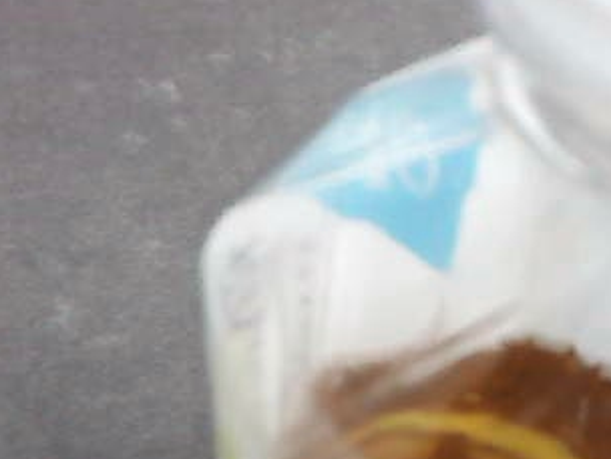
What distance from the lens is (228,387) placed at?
0.258 metres

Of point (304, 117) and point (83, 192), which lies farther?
point (304, 117)

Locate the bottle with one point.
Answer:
(589, 451)

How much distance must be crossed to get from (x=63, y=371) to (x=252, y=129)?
0.136 meters

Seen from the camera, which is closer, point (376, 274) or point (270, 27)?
point (376, 274)

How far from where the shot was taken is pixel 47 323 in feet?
0.962

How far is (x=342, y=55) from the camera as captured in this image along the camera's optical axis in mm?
424

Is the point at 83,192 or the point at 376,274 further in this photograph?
the point at 83,192

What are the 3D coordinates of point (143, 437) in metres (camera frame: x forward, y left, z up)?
(0.263, 0.045, -0.059)

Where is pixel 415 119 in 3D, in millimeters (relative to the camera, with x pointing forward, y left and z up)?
(357, -42, 42)

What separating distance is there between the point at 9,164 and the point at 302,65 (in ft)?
0.433

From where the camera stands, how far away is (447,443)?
0.652 feet

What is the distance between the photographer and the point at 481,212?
308mm

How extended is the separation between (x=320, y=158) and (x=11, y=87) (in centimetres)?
12.7

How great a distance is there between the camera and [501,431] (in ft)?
0.666

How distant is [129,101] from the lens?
15.08 inches

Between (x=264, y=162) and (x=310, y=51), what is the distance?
84mm

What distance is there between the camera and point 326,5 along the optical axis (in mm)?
456
